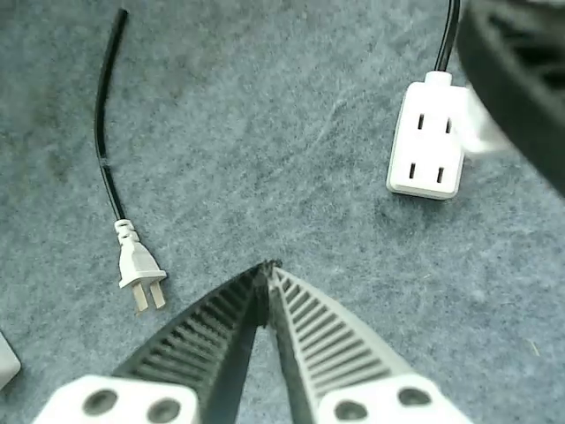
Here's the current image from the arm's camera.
depth check: the white outlet socket at [425, 142] beyond the loose white two-prong plug at [139, 269]? Answer yes or no.
=> no
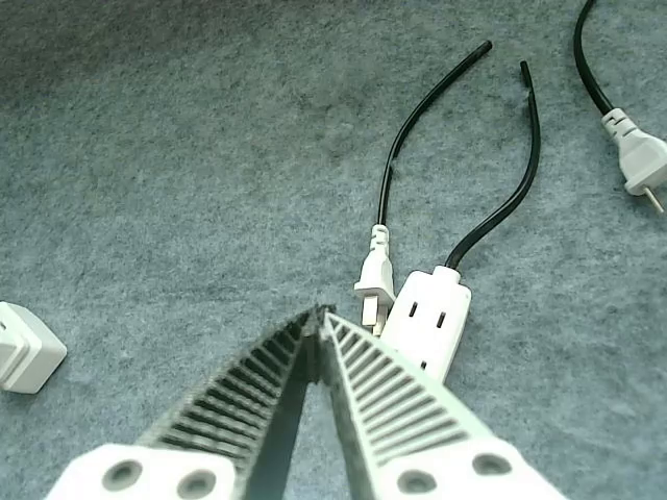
depth check: the white outlet socket at [433, 320] beyond the small white block at [21, 349]? Answer yes or no.
=> no
